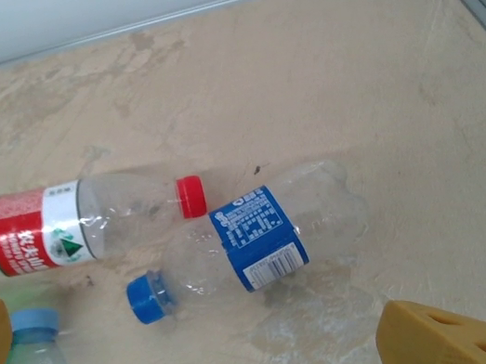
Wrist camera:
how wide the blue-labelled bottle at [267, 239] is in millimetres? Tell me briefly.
55mm wide.
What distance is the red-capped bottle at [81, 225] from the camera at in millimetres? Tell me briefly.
That's 250mm.
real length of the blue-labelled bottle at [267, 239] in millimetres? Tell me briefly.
155mm end to end.
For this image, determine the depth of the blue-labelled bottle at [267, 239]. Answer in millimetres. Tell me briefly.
It's about 212mm away.
